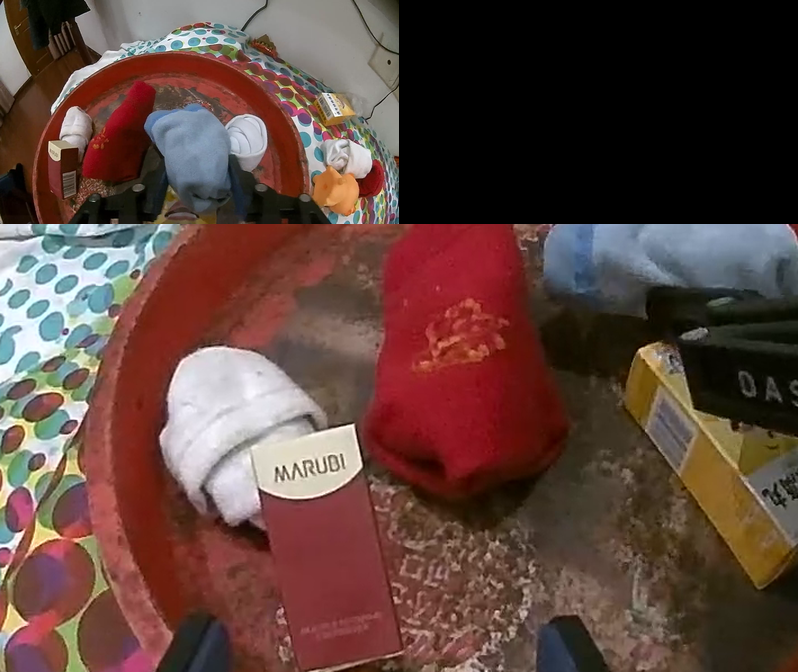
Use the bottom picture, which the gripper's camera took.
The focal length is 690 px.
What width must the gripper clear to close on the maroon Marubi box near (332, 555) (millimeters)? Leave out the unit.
27
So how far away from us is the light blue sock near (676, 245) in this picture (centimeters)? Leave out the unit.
19.2
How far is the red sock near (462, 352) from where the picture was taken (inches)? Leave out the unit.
7.8
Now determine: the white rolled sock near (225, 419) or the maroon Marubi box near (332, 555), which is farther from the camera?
white rolled sock
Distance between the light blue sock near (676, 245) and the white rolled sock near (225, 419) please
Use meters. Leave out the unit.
0.149
